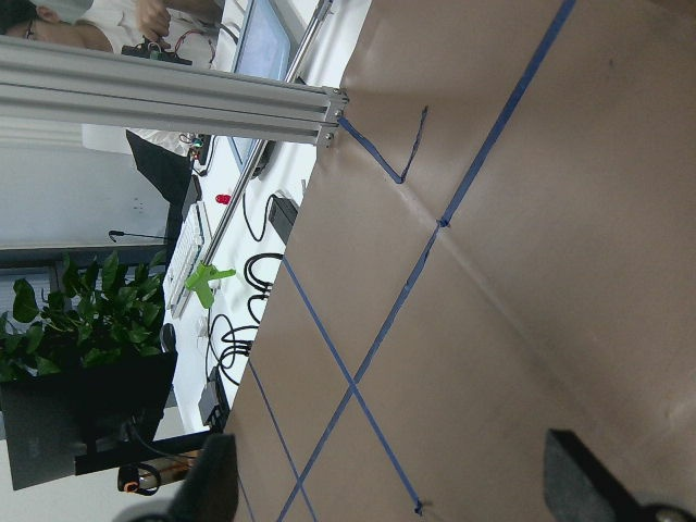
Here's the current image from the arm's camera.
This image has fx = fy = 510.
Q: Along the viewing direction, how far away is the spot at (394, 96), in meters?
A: ~0.524 meters
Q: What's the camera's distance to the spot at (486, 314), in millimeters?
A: ~436 millimeters
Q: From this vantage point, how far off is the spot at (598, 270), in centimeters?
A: ~35.1 centimeters
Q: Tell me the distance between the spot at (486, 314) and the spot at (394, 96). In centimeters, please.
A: ~24.5 centimeters
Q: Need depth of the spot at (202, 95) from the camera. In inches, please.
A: ~19.8 inches
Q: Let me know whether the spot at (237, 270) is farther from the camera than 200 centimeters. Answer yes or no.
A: no
